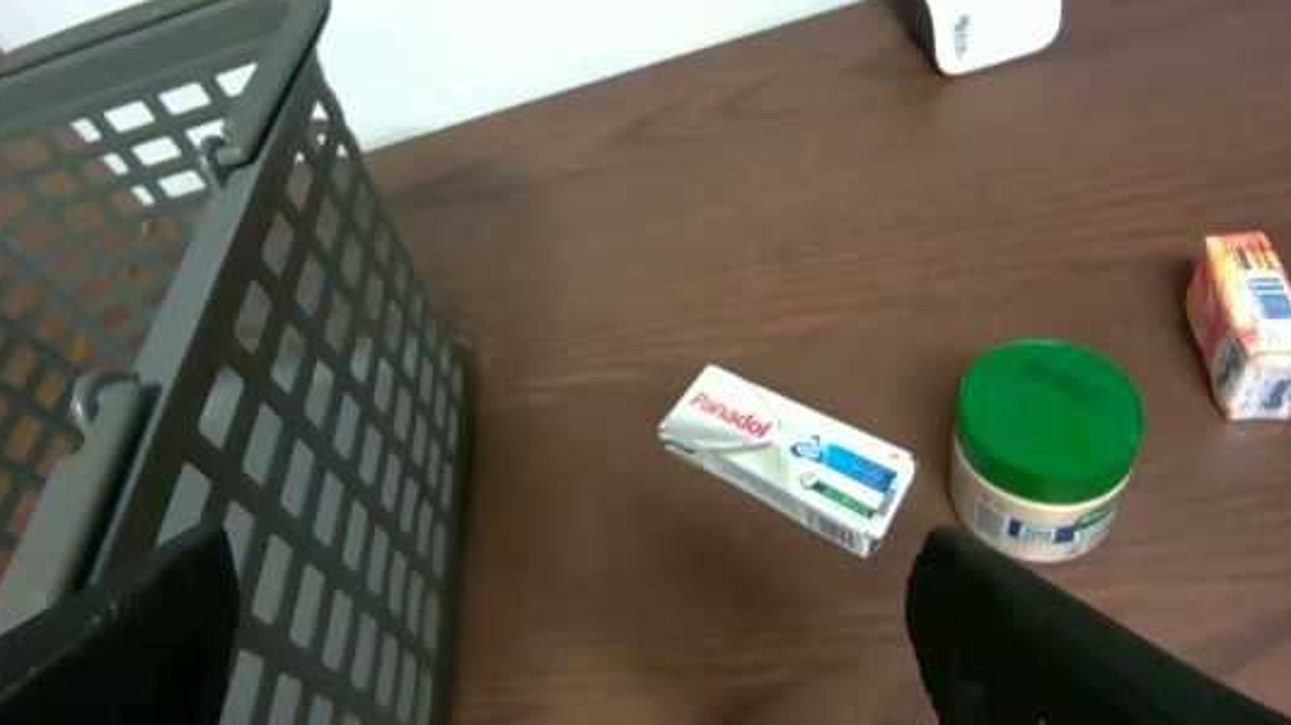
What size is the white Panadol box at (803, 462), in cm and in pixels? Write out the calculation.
Real size ≈ 12.1 cm
Edges: (680, 401), (896, 509)
Size in pixels = √((896 - 680)² + (509 - 401)²) = 241 px
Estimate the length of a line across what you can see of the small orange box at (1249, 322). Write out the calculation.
Real size ≈ 8.6 cm
Edges: (1222, 238), (1281, 420)
Size in pixels = √((1281 - 1222)² + (420 - 238)²) = 191 px
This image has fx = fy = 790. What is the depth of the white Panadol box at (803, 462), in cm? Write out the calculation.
Depth = focal length · real size / size in pixels = 790 · 12.1 / 241 = 39.7 cm
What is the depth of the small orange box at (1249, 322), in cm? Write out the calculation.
Depth = focal length · real size / size in pixels = 790 · 8.6 / 191 = 35.6 cm
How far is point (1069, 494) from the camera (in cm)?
29.8
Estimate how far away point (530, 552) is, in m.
0.431
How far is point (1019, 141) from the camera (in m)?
0.519
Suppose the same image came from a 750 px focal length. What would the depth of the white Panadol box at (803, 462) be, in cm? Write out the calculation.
Depth = focal length · real size / size in pixels = 750 · 12.1 / 241 = 37.7 cm
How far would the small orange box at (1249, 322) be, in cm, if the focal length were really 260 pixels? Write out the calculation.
Depth = focal length · real size / size in pixels = 260 · 8.6 / 191 = 11.7 cm
